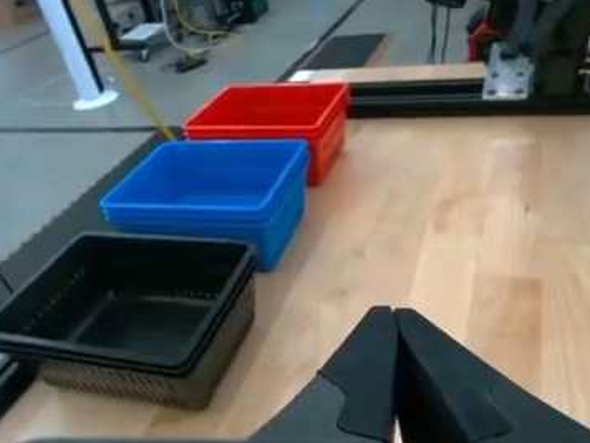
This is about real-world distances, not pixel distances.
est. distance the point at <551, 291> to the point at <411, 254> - 0.113 m
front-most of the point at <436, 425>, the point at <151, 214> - The point at <436, 425>
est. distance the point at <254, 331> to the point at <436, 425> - 0.341 m
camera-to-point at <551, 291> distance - 0.370 m
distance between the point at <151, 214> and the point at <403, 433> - 0.382 m
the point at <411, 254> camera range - 0.438 m
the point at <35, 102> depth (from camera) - 3.992 m
